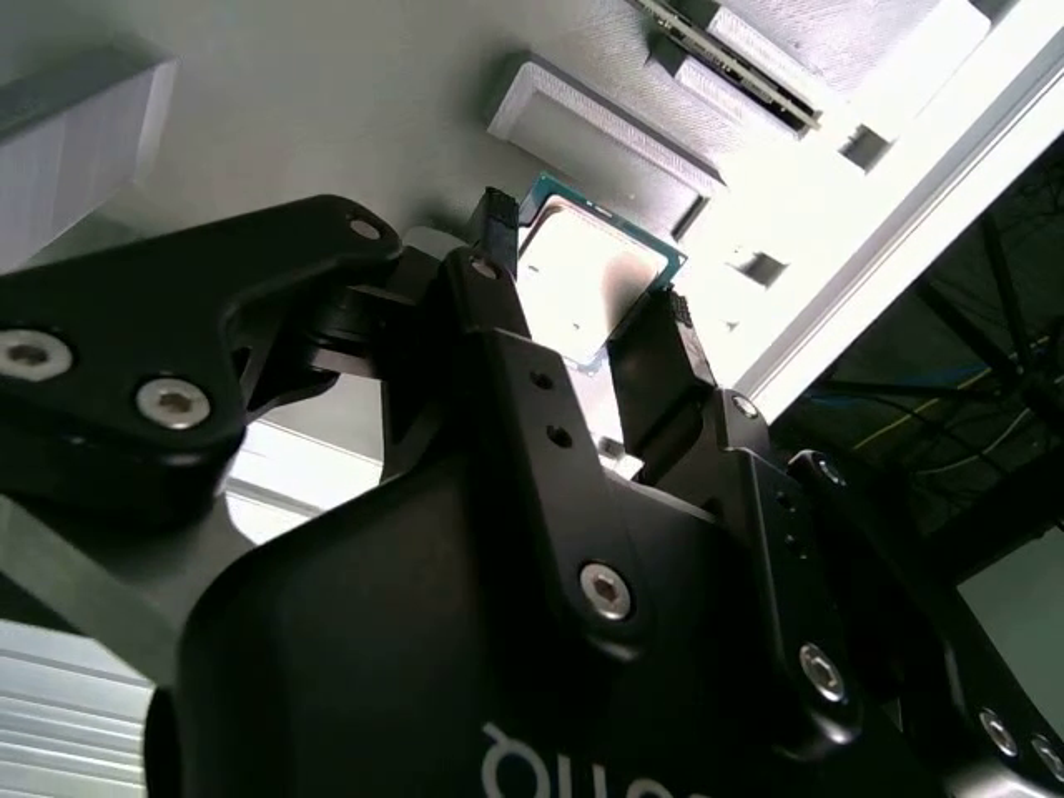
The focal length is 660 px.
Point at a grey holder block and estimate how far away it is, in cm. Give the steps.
Location: (600, 145)
Endpoints: (509, 90), (694, 209)
Apparent span = √((694 - 509)² + (209 - 90)²) = 220 px
Real span ≈ 5.3 cm
Depth = focal length × real span / apparent span = 660 × 5.3 / 220 = 15.9 cm
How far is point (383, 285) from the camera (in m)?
0.111
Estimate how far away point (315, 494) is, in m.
0.243
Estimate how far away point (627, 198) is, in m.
0.161
